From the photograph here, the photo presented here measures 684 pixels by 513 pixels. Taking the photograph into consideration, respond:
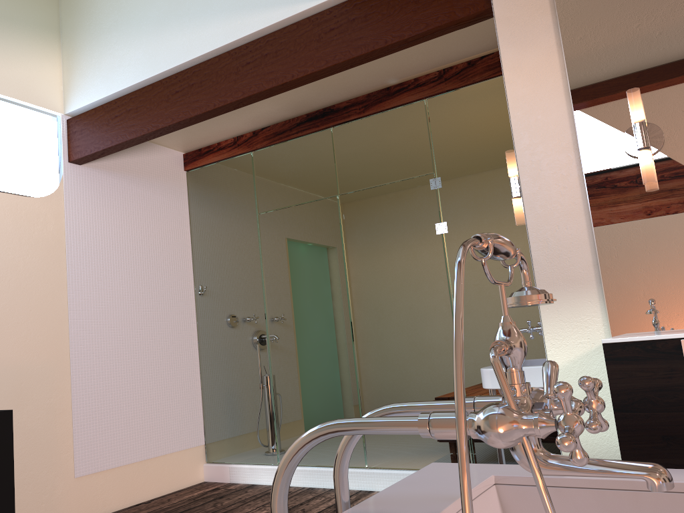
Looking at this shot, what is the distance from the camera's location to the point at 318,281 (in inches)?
156

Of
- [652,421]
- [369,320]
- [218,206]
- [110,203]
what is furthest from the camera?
[218,206]

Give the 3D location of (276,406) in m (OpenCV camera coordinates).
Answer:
(-0.45, 0.87, 4.09)

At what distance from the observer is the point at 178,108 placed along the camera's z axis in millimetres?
3304

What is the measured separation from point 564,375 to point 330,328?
6.40 ft

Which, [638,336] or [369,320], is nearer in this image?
[638,336]

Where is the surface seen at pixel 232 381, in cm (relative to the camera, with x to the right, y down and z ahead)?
(-80, 73, 430)

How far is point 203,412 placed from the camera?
4.43m

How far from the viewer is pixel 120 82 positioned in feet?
11.7

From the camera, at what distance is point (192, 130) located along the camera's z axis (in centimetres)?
427

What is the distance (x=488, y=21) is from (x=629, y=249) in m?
1.70

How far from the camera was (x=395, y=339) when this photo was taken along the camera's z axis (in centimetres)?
365

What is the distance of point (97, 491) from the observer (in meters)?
3.62

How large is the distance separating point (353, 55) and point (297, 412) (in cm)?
233

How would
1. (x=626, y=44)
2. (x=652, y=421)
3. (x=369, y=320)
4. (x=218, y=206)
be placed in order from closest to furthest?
(x=652, y=421) → (x=626, y=44) → (x=369, y=320) → (x=218, y=206)

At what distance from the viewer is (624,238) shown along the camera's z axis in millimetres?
2057

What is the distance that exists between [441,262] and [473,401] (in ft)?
9.05

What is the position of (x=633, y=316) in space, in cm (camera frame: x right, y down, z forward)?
(100, 13, 203)

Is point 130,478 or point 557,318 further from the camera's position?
point 130,478

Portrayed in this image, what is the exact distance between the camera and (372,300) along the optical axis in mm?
3741

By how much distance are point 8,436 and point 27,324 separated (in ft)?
4.71

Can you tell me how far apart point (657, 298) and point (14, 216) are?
330 centimetres

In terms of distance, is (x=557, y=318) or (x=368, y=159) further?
(x=368, y=159)
